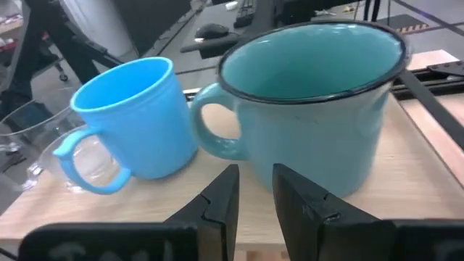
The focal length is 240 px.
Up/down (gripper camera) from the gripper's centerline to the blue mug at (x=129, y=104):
Up.
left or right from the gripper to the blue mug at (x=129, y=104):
Left.
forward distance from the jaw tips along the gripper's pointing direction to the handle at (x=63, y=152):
0.044 meters.
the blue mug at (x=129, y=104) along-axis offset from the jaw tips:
0.064 meters.
